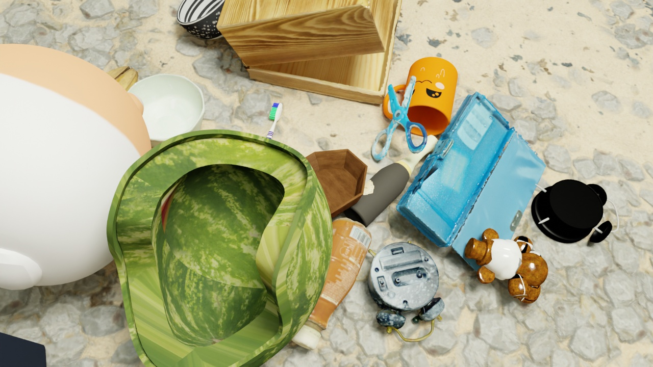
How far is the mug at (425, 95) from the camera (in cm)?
73.8
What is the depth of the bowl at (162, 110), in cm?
68.7
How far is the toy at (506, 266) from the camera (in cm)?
61.7
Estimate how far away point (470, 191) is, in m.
0.654
